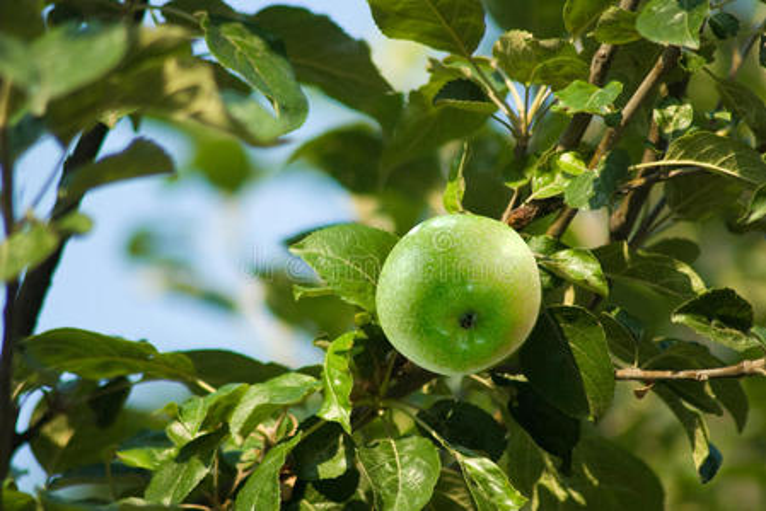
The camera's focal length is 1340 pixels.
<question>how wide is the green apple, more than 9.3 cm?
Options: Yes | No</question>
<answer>No</answer>
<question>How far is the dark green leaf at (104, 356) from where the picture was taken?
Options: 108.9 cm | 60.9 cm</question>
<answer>60.9 cm</answer>
